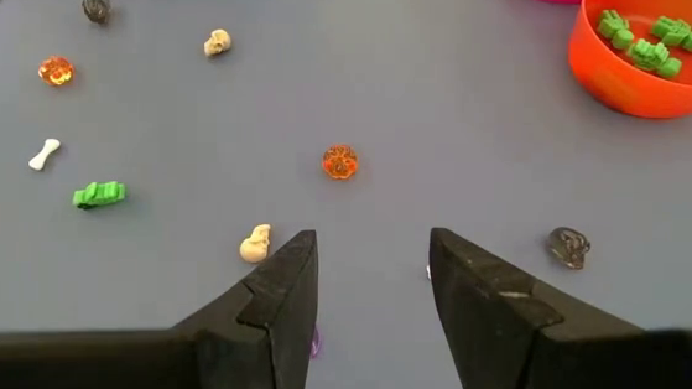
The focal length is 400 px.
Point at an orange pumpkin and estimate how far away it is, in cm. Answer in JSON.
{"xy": [341, 161], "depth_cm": 26.6}
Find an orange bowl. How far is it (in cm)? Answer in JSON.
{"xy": [645, 39], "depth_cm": 30.0}
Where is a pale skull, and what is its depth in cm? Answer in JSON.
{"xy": [256, 243], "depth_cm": 24.0}
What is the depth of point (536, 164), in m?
0.263
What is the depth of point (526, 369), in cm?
6.1
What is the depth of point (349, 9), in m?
0.337
